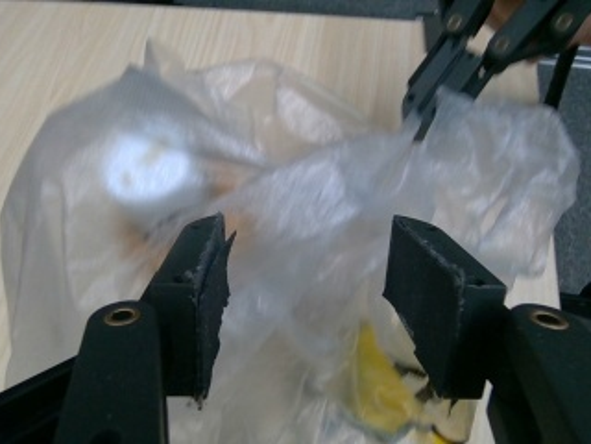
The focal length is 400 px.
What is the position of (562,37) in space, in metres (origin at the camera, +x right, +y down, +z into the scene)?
(0.106, -0.073, 0.165)

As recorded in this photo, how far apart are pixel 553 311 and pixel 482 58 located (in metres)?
0.141

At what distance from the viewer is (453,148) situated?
0.168m

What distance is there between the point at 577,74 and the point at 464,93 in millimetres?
1251

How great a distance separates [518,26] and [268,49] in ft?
0.840

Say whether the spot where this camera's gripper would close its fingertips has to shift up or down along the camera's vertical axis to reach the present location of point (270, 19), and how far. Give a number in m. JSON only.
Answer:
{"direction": "up", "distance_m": 0.208}

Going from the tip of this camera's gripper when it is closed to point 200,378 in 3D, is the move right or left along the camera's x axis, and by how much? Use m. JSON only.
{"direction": "left", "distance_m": 0.021}

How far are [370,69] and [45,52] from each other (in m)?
0.324

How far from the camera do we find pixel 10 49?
0.395 meters

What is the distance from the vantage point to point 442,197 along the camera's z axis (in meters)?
0.166

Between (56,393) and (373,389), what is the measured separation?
0.620ft

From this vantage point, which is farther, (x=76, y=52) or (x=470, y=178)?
(x=76, y=52)

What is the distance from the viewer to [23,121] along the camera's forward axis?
1.164ft

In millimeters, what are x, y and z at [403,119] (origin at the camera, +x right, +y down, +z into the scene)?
(47, -45, 179)

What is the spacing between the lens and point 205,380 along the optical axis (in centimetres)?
7.7

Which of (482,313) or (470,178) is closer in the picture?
(482,313)

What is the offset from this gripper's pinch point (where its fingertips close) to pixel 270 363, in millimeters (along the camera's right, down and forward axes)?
(-19, 78, 128)

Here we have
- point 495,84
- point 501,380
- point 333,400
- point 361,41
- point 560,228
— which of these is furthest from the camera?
point 560,228

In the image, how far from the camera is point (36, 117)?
356 millimetres

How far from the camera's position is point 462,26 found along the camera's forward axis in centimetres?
17.6

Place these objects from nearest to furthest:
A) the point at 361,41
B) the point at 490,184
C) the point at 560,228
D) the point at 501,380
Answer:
the point at 501,380 < the point at 490,184 < the point at 361,41 < the point at 560,228

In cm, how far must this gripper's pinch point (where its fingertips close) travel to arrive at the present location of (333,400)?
15.5

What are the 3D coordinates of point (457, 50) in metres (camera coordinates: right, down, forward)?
(0.068, -0.073, 0.173)

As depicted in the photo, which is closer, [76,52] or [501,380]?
[501,380]

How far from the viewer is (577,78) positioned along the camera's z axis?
114.2 centimetres

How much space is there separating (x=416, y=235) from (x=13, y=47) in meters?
0.478

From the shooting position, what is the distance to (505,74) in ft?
1.157
